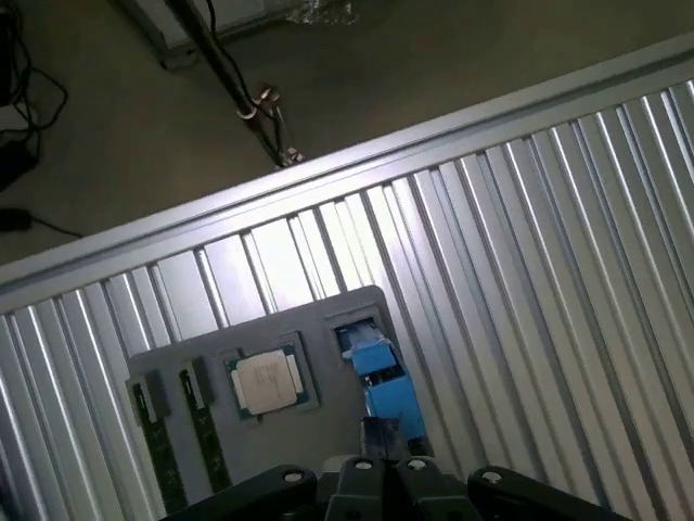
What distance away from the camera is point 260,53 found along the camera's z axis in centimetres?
116.8

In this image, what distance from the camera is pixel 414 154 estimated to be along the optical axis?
13.42 inches

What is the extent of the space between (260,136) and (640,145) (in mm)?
443

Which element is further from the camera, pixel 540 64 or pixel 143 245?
pixel 540 64

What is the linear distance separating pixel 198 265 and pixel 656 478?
0.395 m

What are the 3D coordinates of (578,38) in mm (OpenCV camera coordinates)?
(645, -630, 1172)

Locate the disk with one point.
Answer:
(381, 379)

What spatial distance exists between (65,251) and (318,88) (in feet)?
3.152

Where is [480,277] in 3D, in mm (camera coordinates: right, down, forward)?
(106, 9, 335)

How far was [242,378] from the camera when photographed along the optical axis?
31.4 centimetres

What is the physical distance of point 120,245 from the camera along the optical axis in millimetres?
337

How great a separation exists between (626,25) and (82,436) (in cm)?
152.2

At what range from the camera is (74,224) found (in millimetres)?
1161

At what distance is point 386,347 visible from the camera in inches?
6.94

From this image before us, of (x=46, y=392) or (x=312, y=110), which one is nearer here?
(x=46, y=392)

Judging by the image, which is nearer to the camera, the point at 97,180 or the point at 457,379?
the point at 457,379

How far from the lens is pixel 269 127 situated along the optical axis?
0.575m

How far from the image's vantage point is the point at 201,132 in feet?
3.845
